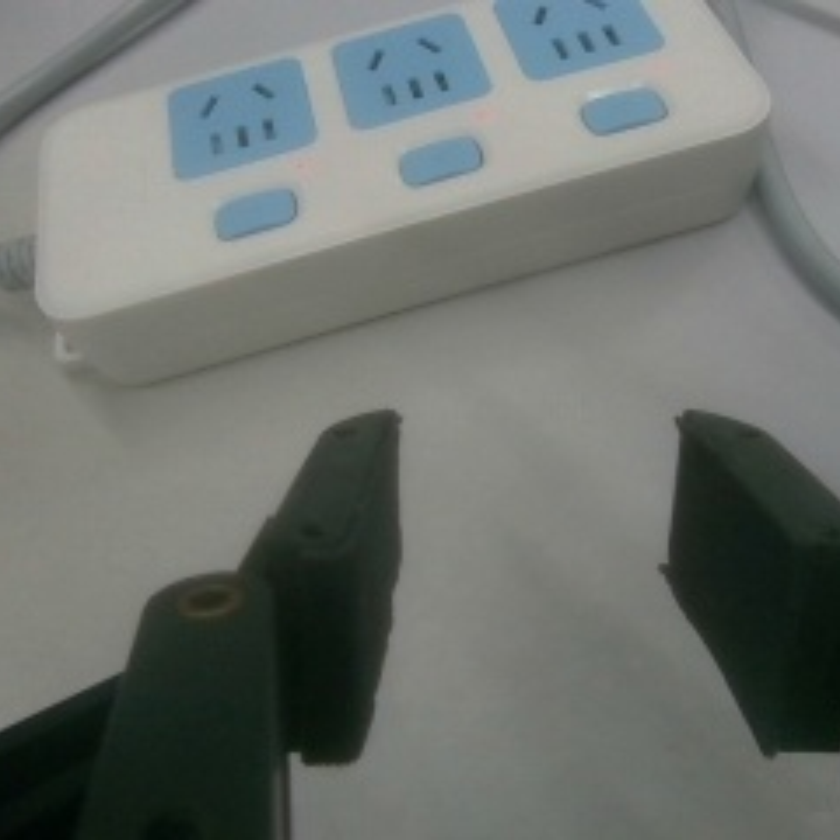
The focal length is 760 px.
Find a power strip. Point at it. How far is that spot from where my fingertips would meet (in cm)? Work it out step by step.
Where the fingertips would meet: pixel (531, 464), depth ≈ 11.2 cm
Power strip: pixel (295, 194), depth ≈ 16.7 cm
Forward = object depth - fingertip depth = 16.7 - 11.2 = 5.5 cm
Right of the fingertips ≈ -4.7 cm
Down from the fingertips ≈ -5.6 cm
Total distance = √(forward² + right² + down²) = √(5.5² + (-4.7)² + (-5.6)²) = 9.1 cm
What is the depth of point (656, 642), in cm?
14.2
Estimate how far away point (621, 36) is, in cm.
18.0
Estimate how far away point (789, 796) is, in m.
0.127
